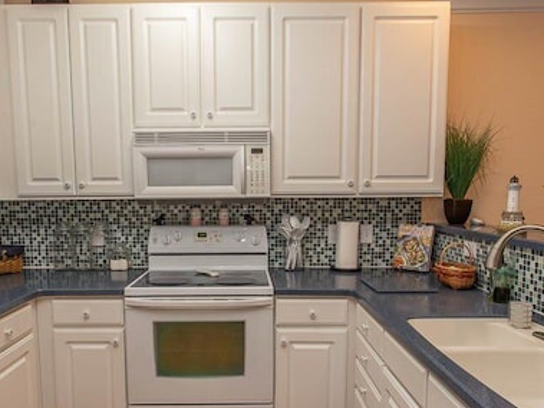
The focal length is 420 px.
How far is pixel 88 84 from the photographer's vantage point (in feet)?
7.38

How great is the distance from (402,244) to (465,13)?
141 cm

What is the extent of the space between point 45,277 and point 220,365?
1104mm

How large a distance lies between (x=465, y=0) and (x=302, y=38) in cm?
107

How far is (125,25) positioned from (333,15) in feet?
3.56

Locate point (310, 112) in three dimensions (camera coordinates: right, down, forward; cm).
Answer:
(20, -48, 232)

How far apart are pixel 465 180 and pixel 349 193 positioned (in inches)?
27.6

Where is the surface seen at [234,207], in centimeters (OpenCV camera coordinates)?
(-24, 3, 260)

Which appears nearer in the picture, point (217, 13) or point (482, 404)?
point (482, 404)

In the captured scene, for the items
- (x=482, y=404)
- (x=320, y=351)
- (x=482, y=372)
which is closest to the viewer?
(x=482, y=404)

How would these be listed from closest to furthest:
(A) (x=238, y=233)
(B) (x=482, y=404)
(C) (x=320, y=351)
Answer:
1. (B) (x=482, y=404)
2. (C) (x=320, y=351)
3. (A) (x=238, y=233)

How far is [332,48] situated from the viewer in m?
2.31

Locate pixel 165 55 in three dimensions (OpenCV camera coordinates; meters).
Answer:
(-0.56, -0.77, 2.26)

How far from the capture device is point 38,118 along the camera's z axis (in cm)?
225

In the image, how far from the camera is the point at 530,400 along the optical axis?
4.16ft

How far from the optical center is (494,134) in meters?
2.65

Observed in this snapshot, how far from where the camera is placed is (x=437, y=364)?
1.12 m

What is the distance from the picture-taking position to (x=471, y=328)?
154 centimetres

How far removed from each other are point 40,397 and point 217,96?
180cm

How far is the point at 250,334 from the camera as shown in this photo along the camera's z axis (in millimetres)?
2054

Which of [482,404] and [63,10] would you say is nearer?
[482,404]

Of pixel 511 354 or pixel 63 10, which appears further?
pixel 63 10

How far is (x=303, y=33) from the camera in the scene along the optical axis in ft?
7.51
